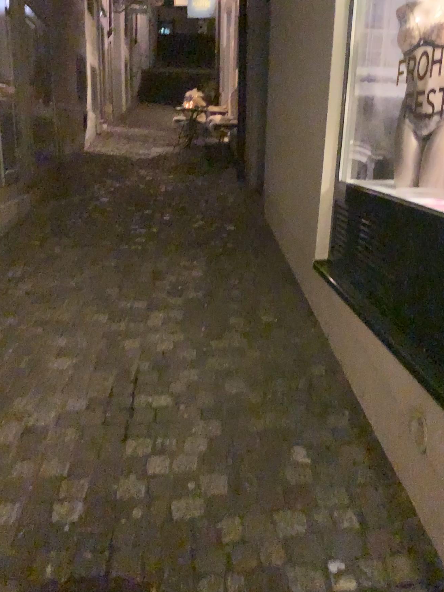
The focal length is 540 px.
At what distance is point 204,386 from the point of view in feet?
8.32

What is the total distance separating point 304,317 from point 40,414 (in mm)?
1612

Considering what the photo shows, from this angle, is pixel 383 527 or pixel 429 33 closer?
pixel 383 527

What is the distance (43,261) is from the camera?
4.05 metres

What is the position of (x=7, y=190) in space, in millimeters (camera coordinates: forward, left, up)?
(4560, 1798, 890)

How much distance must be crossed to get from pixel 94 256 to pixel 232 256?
108 cm

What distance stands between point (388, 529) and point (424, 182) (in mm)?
1554

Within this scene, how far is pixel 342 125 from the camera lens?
2960mm

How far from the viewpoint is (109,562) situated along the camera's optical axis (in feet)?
5.34

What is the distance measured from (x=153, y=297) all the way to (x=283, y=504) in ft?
6.49

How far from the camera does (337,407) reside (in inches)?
93.2

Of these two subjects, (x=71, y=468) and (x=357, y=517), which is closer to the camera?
(x=357, y=517)

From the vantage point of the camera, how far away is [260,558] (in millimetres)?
1638

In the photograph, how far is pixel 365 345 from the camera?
7.20 ft

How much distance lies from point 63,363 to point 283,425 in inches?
45.4

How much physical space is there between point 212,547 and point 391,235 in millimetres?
1322

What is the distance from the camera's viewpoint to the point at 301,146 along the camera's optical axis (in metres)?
3.42

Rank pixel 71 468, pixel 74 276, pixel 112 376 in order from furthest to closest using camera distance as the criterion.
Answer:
pixel 74 276 → pixel 112 376 → pixel 71 468

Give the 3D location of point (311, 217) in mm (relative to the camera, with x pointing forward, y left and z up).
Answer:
(3222, -534, 464)

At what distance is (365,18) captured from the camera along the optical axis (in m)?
2.80

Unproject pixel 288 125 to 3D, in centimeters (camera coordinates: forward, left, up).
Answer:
(413, -51, 130)

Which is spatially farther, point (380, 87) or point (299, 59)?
point (299, 59)

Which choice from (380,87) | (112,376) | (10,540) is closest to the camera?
(10,540)
